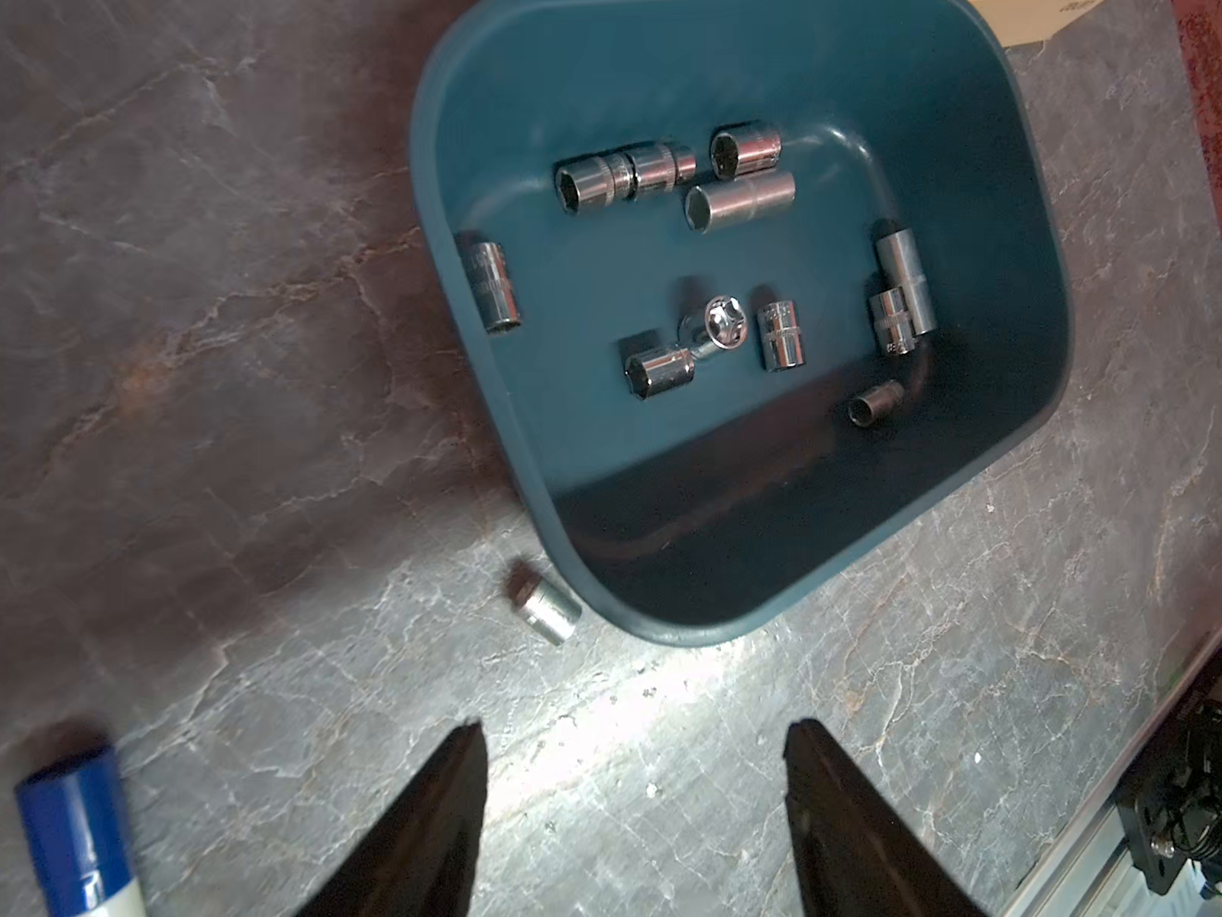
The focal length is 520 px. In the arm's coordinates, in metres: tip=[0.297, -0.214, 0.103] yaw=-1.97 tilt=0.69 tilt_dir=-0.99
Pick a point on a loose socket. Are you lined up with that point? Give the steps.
Loose socket: pixel (551, 611)
Going straight down, the gripper lands at: (523, 631)
Error right in the picture ~ 0.006 m
Error up in the picture ~ 0.009 m
Picture right, in the arm's axes = (cos(yaw), sin(yaw)) = (cos(-1.97), sin(-1.97)) = (-0.389, -0.921)
Picture up, in the arm's axes = (-sin(yaw), cos(yaw)) = (0.921, -0.389)
Move = error right * picture right + error up * picture up = 0.006 * (-0.389, -0.921) + 0.009 * (0.921, -0.389) = (0.006, -0.009) m
New position = tip + move = (0.297, -0.214) + (0.006, -0.009) = (0.303, -0.223) m
Length of the move = sqrt(0.006**2 + (-0.009)**2) = 0.011 m
Lined up (within 0.02 m)? 0.011 < 0.02, so yes
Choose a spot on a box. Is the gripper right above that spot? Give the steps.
Box: pixel (995, 238)
Going straight down, the gripper lands at: (523, 631)
Error right in the picture ~ 0.204 m
Error up in the picture ~ 0.155 m
Picture right, in the arm's axes = (cos(yaw), sin(yaw)) = (cos(-1.97), sin(-1.97)) = (-0.389, -0.921)
Picture up, in the arm's axes = (-sin(yaw), cos(yaw)) = (0.921, -0.389)
Move = error right * picture right + error up * picture up = 0.204 * (-0.389, -0.921) + 0.155 * (0.921, -0.389) = (0.063, -0.248) m
New position = tip + move = (0.297, -0.214) + (0.063, -0.248) = (0.360, -0.462) m
Length of the move = sqrt(0.063**2 + (-0.248)**2) = 0.256 m
Lined up (within 0.02 m)? 0.256 >= 0.02, so no
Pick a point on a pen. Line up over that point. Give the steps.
Pen: pixel (72, 832)
Going straight down, the gripper lands at: (523, 631)
Error right in the picture ~ -0.110 m
Error up in the picture ~ -0.031 m
Picture right, in the arm's axes = (cos(yaw), sin(yaw)) = (cos(-1.97), sin(-1.97)) = (-0.389, -0.921)
Picture up, in the arm's axes = (-sin(yaw), cos(yaw)) = (0.921, -0.389)
Move = error right * picture right + error up * picture up = -0.110 * (-0.389, -0.921) + (-0.031) * (0.921, -0.389) = (0.014, 0.113) m
New position = tip + move = (0.297, -0.214) + (0.014, 0.113) = (0.311, -0.101) m
Length of the move = sqrt(0.014**2 + 0.113**2) = 0.114 m
Lined up before moving (within 0.02 m)? 0.114 >= 0.02, so no
